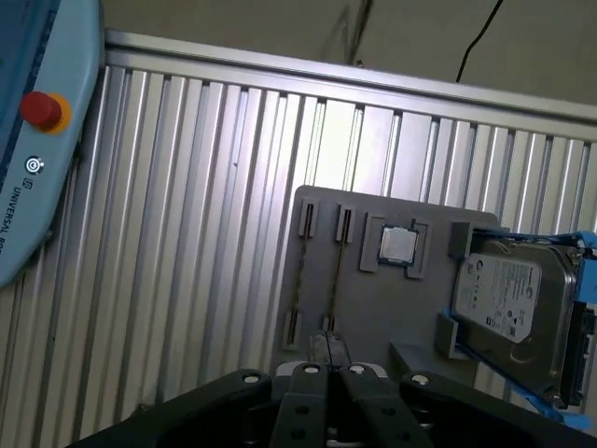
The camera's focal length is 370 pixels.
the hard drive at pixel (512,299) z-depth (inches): 10.8
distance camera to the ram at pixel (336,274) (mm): 367
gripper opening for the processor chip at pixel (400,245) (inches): 1.4
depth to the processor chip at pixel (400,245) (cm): 35.7
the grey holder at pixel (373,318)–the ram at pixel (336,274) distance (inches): 2.3
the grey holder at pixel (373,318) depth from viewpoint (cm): 37.0
